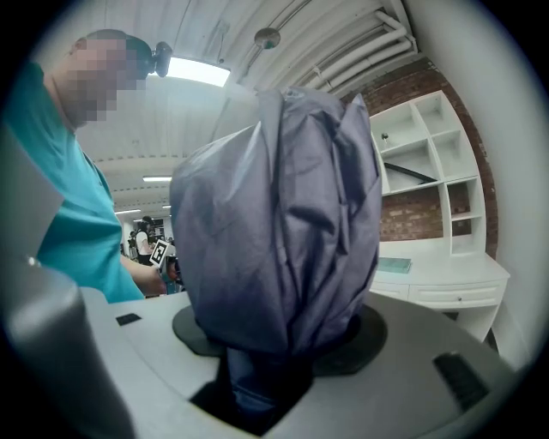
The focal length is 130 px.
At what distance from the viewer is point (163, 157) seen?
1998mm

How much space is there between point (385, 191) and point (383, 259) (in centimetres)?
48.8

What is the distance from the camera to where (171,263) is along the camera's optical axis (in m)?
0.28

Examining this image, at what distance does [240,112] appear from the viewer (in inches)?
62.22

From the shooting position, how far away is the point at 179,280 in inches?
11.04

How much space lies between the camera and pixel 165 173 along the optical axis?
2.33m

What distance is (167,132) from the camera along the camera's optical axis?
1480 mm

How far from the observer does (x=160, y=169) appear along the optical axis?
7.237 feet

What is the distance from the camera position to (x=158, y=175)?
89.01 inches

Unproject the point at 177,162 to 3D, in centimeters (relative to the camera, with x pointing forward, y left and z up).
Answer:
(227.7, 216.0, 124.3)

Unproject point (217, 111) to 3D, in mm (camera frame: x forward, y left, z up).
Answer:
(1444, 850, 1562)

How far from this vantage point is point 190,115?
136.4cm

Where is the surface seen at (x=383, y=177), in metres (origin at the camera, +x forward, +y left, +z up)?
(0.757, -0.775, 0.309)
